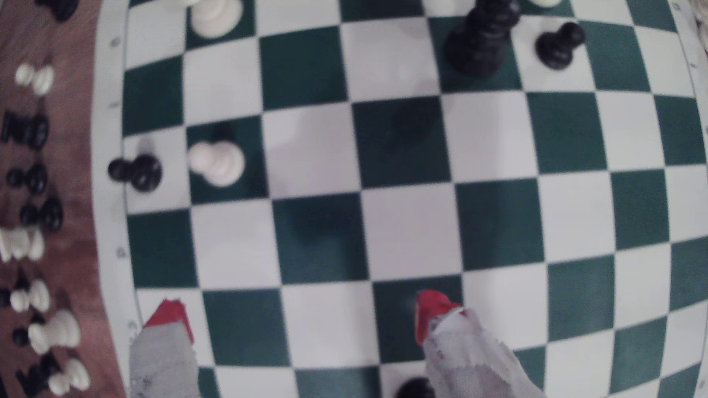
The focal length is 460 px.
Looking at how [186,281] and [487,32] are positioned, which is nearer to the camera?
[487,32]

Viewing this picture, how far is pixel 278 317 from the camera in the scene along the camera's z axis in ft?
0.60

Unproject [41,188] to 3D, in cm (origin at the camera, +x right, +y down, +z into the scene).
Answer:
(-18.2, -1.1, 18.4)

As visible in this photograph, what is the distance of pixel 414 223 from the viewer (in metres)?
0.18

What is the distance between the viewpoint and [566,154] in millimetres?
180

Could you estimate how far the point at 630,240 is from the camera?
179 mm

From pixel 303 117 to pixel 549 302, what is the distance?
131mm

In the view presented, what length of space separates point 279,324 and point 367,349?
3.8 cm

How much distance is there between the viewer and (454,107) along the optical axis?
18.2 centimetres

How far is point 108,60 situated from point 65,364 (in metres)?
0.17

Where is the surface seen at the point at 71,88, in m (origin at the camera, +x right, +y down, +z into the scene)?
(-0.165, -0.066, 0.187)

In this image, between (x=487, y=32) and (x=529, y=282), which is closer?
(x=487, y=32)

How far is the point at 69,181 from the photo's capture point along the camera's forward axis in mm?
187

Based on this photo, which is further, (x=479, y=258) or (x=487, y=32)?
(x=479, y=258)

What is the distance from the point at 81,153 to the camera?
18.7cm

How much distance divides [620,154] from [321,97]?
0.14 meters

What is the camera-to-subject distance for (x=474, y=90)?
181mm

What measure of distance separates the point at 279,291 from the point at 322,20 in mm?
118

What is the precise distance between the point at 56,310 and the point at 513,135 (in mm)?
253

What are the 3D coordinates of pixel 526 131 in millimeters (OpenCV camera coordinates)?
(65, -33, 181)

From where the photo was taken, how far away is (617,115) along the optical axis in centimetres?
18.0
